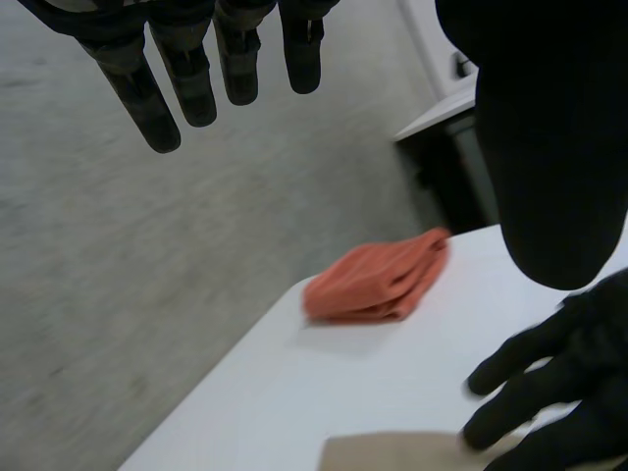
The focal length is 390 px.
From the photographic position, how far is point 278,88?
111.4 cm

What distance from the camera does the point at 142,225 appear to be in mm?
683

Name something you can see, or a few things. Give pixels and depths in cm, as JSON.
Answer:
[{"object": "folded orange towel", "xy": [378, 284], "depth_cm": 52.2}]

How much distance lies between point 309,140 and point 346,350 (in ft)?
2.584

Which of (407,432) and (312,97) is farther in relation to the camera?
(312,97)

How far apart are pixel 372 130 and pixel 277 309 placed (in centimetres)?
97.6

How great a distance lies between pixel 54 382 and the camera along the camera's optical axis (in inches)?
20.55

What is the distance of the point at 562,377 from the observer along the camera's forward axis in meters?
0.201

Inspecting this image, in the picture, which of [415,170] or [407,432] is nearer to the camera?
[407,432]

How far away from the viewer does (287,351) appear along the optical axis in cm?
62.2

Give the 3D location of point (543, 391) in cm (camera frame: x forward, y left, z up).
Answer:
(20.1, -12.0, -8.0)

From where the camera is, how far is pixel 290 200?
1028 mm

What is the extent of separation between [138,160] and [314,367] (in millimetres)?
491

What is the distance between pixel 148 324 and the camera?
0.645m

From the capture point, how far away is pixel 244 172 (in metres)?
0.921

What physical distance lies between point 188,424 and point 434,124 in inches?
60.19

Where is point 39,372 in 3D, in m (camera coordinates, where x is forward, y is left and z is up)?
(0.512, 0.369, -0.179)
